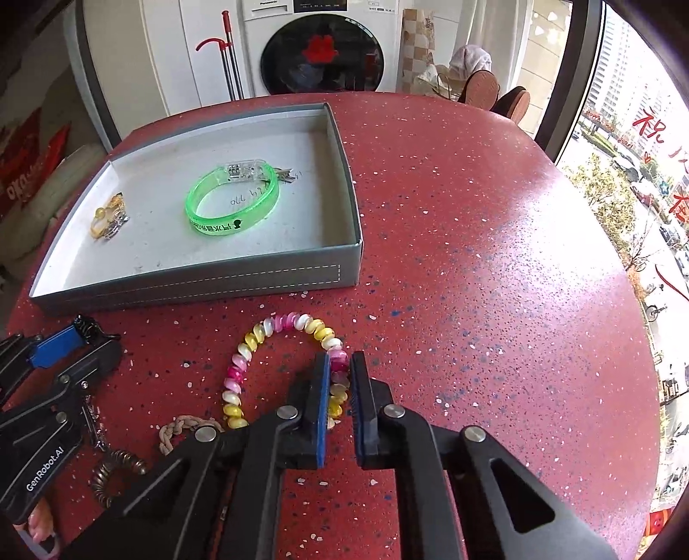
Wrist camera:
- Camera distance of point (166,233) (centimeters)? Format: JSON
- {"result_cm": 17.7}
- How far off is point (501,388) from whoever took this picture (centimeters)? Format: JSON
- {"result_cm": 12.2}
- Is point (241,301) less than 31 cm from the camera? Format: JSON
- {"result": true}
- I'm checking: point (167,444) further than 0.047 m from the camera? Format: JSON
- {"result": true}
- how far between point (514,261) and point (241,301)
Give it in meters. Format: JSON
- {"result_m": 0.194}
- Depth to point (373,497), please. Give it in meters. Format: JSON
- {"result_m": 0.098}
